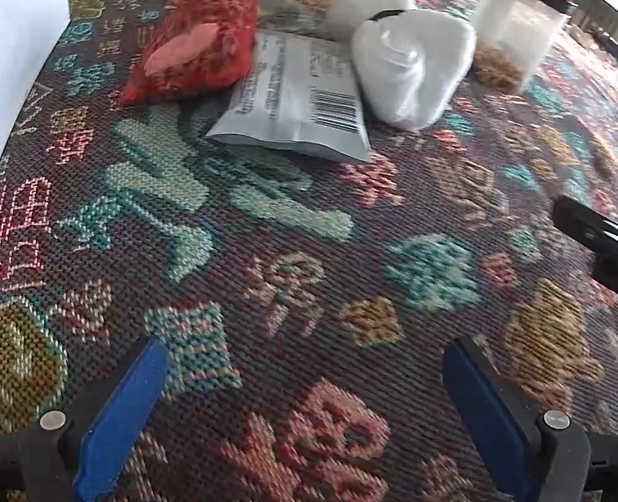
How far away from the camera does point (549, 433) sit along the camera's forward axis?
2.51 inches

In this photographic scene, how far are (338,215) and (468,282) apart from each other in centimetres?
7.4

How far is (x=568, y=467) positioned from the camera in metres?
0.05

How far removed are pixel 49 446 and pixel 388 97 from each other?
8.65 inches

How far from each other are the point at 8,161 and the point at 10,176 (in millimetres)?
14

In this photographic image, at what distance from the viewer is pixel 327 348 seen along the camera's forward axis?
0.15 meters

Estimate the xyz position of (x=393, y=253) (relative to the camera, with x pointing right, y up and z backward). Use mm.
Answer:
(41, -1, -182)

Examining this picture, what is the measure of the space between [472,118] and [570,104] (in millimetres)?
221

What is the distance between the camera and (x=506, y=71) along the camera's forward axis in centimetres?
30.2

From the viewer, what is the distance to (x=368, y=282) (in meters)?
0.17

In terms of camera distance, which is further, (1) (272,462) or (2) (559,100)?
(2) (559,100)

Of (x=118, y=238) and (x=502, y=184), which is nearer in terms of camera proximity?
(x=118, y=238)

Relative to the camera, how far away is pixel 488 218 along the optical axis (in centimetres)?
21.0

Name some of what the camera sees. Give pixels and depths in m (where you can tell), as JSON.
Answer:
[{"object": "barcode", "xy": [335, 110], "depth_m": 0.195}, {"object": "red mesh bag", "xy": [198, 41]}, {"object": "woven patterned cloth", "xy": [296, 258], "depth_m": 0.168}]

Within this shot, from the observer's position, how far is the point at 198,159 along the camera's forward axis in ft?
0.61

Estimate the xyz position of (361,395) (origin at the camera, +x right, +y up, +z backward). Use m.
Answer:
(0.021, -0.056, -0.140)

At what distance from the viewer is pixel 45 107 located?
0.18 meters

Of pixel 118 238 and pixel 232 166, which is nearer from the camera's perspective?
pixel 118 238
